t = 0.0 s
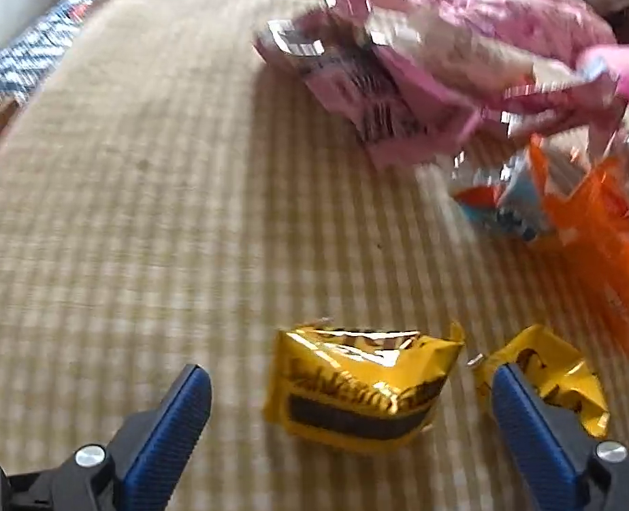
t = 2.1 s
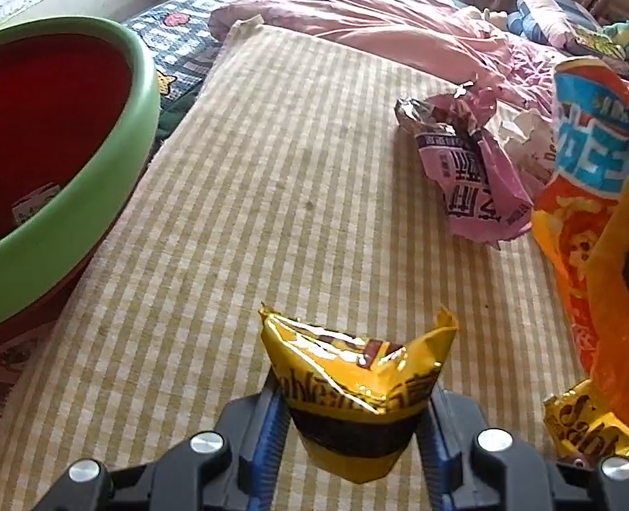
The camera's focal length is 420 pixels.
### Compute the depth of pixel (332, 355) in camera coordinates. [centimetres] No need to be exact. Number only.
10

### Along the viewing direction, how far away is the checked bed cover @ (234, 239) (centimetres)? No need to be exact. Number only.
21

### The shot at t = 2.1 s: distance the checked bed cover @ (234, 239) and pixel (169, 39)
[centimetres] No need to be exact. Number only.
97

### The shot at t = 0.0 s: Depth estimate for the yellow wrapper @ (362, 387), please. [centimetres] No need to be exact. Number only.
10

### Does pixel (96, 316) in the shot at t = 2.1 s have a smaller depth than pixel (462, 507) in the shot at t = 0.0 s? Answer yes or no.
no

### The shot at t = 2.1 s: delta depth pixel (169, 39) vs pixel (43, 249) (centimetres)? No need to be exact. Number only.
80

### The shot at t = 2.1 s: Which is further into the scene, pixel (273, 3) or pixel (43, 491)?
pixel (273, 3)

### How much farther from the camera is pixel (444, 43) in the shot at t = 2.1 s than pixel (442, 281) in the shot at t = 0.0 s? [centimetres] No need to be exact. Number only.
70

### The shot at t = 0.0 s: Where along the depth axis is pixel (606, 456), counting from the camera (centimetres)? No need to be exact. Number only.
6

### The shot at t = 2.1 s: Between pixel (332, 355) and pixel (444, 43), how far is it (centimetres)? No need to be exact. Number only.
99

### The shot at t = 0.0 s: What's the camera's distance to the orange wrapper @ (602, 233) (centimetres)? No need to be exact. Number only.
15

